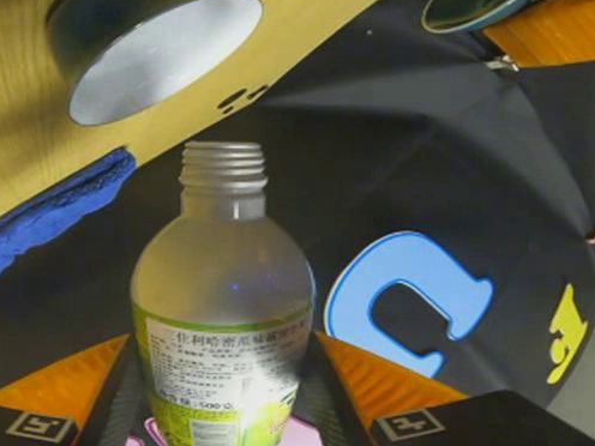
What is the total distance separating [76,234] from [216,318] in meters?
0.442

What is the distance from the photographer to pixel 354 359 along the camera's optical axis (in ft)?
0.410

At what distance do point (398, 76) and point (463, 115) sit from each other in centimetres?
15.1

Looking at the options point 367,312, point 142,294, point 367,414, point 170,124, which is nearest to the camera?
point 367,414

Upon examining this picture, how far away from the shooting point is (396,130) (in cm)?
62.7

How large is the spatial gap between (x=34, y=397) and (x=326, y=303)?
0.486 m

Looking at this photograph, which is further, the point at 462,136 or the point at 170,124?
the point at 462,136

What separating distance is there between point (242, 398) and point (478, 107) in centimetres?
70.1

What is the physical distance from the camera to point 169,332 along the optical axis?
0.105 m

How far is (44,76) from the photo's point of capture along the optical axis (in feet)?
0.475

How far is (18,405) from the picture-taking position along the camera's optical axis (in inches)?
2.61

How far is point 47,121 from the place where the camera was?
0.623 ft

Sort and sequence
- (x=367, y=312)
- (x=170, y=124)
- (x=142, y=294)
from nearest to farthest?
(x=142, y=294) < (x=170, y=124) < (x=367, y=312)

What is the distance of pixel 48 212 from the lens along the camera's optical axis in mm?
296

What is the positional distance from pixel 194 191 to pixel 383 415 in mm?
98

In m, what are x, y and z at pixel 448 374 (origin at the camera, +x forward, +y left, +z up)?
(0.604, -0.318, -0.333)

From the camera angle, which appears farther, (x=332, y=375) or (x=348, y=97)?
(x=348, y=97)

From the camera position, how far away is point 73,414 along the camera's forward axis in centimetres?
7.1

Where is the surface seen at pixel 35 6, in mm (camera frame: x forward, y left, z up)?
(91, 101, 104)

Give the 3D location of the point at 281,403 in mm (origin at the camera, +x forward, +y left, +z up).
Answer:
(126, 2, -81)

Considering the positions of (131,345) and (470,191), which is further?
(470,191)

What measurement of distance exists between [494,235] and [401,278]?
0.810 feet

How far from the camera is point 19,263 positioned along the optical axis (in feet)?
1.258
